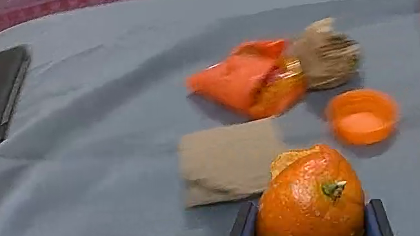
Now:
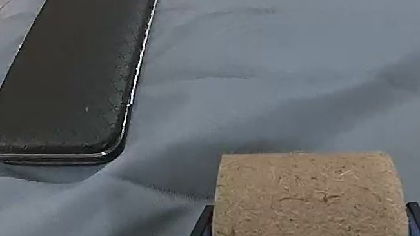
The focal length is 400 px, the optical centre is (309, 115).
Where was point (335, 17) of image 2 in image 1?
[132, 41]
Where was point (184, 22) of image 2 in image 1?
[41, 73]
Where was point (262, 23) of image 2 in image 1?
[85, 60]
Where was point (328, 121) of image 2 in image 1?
[110, 102]
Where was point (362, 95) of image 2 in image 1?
[134, 81]
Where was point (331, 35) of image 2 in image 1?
[125, 53]
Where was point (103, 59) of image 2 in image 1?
out of view
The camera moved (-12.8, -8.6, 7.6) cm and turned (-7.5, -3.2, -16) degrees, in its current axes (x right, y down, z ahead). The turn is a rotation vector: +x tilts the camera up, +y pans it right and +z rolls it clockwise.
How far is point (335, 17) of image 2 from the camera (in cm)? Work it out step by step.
Match in image 1: (132, 41)
Lens distortion: too large to triangulate
Estimated depth ≈ 25.1 cm
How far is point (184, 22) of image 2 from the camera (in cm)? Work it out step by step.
Match in image 1: (41, 73)
Lens distortion: too large to triangulate
Estimated depth ≈ 23.3 cm
